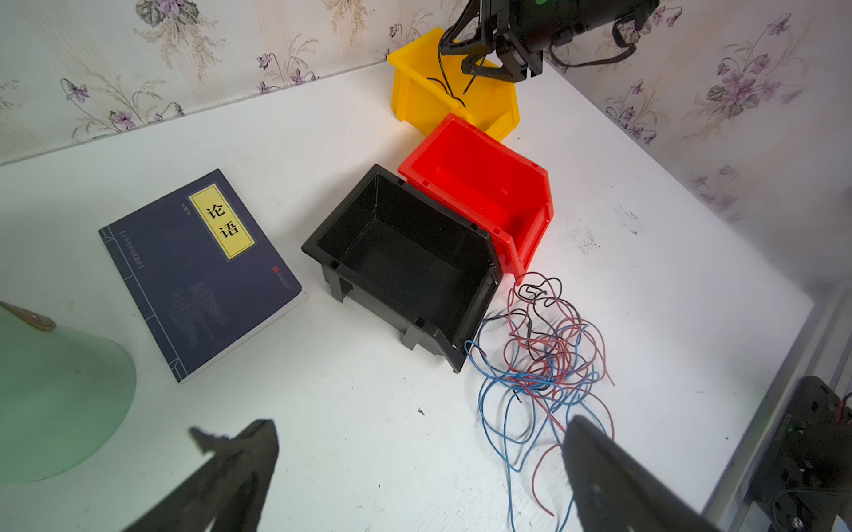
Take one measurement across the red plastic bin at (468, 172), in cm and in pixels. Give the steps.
Physical size: about 18.1 cm
Edge pixels: (431, 133), (541, 237)
Size in pixels = sqrt((541 - 431)^2 + (237 - 133)^2) = 151 px
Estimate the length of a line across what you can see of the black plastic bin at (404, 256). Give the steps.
Physical size: about 17.8 cm
Edge pixels: (328, 216), (484, 312)
Size in pixels = sqrt((484 - 328)^2 + (312 - 216)^2) = 183 px
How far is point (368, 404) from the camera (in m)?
0.289
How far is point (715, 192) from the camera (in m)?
0.566
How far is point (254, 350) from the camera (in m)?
0.292
